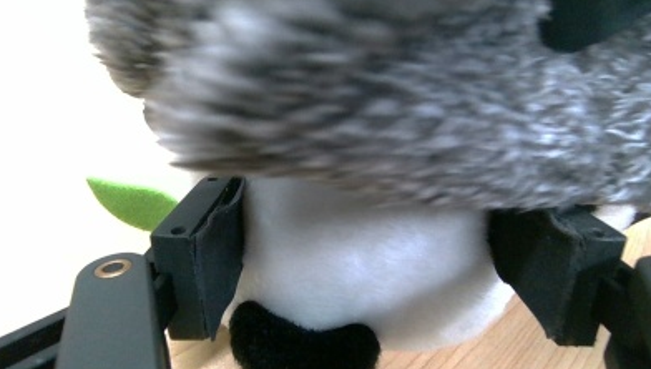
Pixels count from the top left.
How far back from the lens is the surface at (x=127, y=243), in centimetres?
Around 15.5 centimetres.
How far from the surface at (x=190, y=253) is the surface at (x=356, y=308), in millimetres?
Around 44 millimetres.
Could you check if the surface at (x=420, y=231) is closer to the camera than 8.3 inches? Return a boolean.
True
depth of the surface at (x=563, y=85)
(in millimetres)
72 millimetres, roughly.
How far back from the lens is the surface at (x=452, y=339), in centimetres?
The camera is 10.6 centimetres from the surface at (x=452, y=339).
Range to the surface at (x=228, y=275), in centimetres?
8.7 centimetres, roughly.
